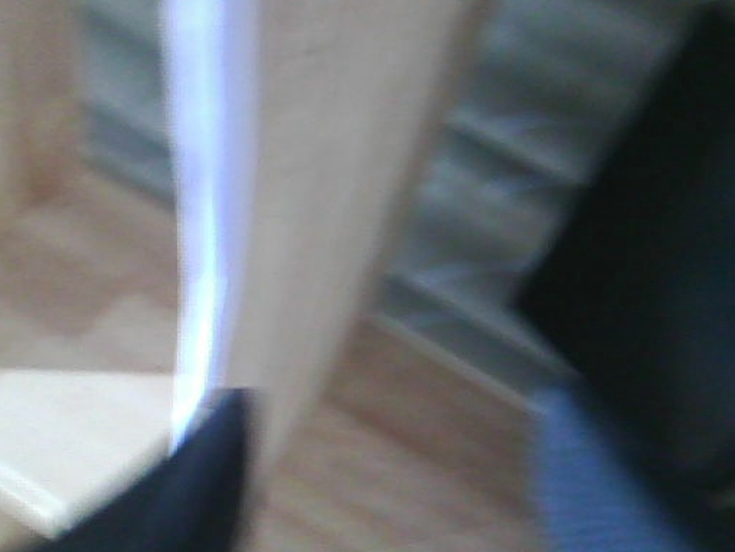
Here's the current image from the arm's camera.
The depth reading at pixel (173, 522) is 0.09m.
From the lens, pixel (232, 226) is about 0.25m away.
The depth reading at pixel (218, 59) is 0.19m.
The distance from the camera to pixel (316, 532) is 0.60m.
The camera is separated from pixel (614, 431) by 0.10m.
